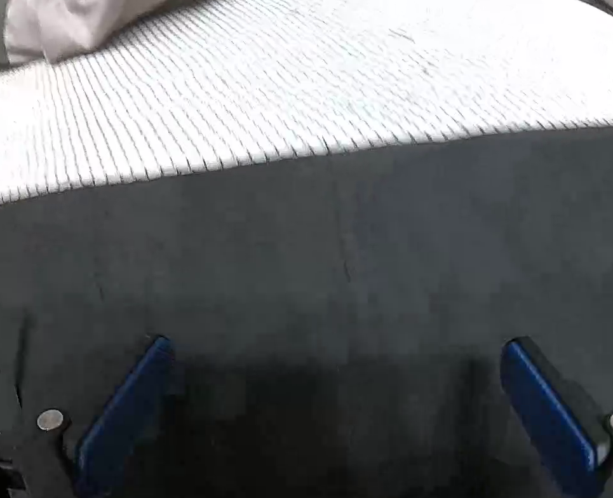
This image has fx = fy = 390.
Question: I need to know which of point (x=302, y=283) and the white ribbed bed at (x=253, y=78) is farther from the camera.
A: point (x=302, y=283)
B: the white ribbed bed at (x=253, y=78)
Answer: B

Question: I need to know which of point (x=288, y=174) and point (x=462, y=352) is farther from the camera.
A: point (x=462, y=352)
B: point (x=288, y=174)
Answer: B

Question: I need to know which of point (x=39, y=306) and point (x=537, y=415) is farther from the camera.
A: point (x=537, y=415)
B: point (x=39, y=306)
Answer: B

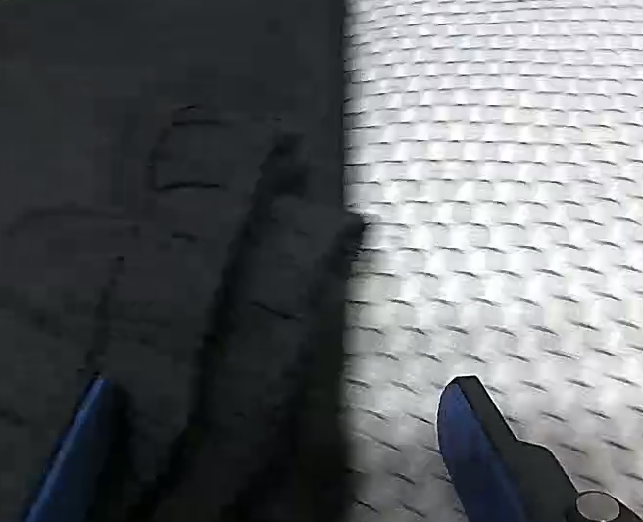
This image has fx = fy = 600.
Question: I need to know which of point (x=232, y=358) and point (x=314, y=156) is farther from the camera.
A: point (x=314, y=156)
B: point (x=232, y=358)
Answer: A

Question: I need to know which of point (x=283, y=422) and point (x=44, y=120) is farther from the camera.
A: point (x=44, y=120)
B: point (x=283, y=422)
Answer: A

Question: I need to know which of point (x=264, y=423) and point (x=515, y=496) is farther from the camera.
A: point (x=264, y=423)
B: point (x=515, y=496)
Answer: A

